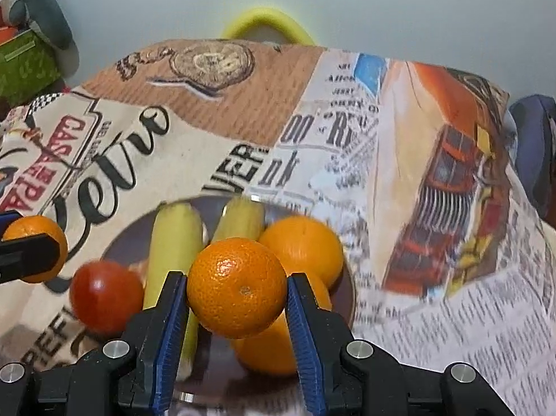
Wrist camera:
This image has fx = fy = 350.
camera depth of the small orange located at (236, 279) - 4.1 in.
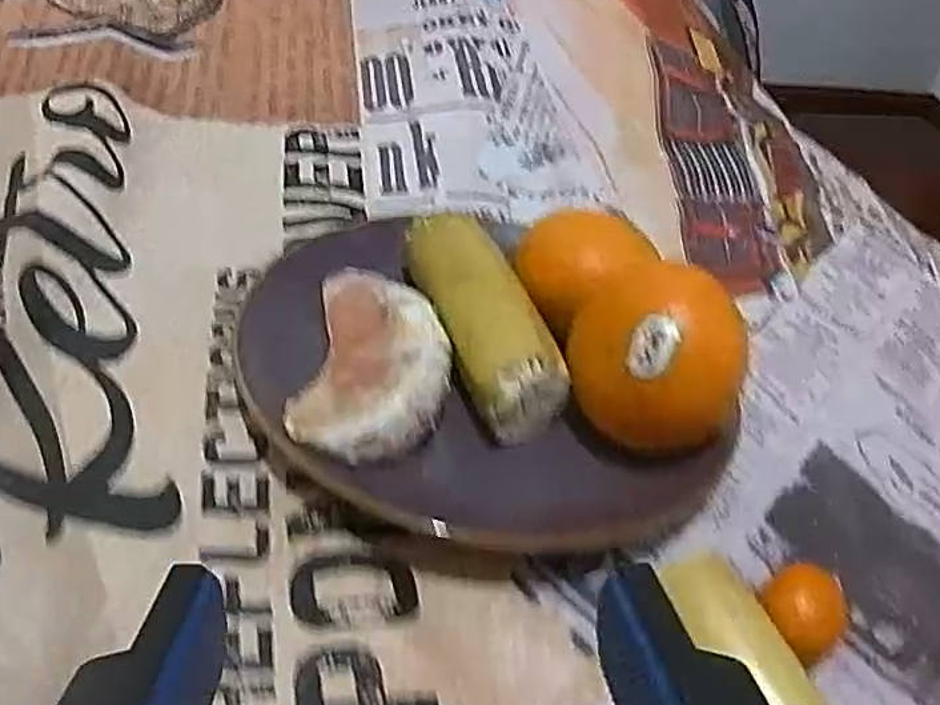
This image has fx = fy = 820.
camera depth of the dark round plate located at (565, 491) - 10.6 in.
